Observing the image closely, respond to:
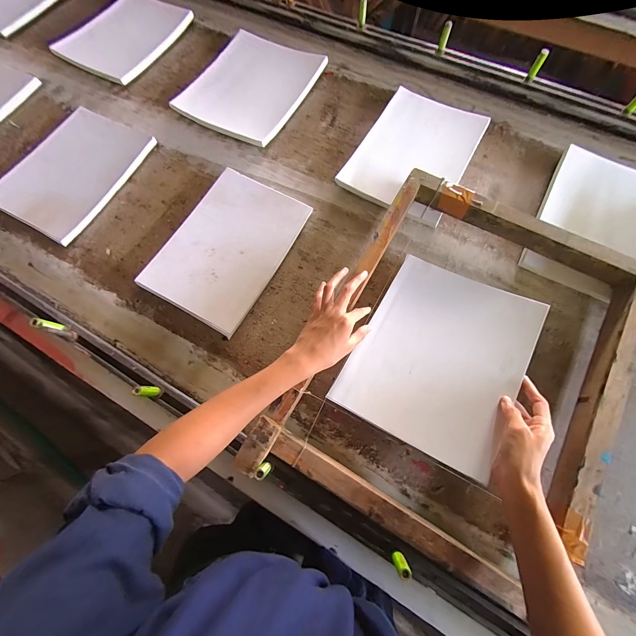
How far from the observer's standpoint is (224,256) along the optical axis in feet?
1.604

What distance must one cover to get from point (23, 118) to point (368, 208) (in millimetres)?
795

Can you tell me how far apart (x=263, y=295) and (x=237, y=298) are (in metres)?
0.043

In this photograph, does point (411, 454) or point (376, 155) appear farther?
point (376, 155)

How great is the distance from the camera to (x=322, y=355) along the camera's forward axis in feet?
1.192

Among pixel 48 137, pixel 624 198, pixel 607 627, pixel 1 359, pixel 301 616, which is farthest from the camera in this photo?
pixel 1 359

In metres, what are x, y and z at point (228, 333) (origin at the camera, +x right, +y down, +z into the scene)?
(-0.141, 0.024, 0.442)

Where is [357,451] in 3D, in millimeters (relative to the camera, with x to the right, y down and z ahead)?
(58, 193, 405)

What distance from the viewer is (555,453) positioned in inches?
15.23

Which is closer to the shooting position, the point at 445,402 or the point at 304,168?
the point at 445,402

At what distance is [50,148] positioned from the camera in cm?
57.3

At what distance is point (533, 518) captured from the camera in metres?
0.293

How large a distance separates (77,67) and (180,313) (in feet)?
2.328

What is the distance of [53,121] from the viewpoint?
61.0 cm

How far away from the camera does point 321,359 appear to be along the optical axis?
14.26 inches

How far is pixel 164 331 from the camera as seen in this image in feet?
1.522

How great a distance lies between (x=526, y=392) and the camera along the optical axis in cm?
37.7

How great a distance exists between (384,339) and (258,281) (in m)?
0.226

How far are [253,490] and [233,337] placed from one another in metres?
0.227

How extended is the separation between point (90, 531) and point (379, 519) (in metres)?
0.288

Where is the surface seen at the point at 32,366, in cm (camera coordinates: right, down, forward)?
(-98.4, 16.7, 96.3)

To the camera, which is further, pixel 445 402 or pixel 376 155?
pixel 376 155

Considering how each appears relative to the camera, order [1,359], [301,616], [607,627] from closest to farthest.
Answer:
[301,616] → [607,627] → [1,359]
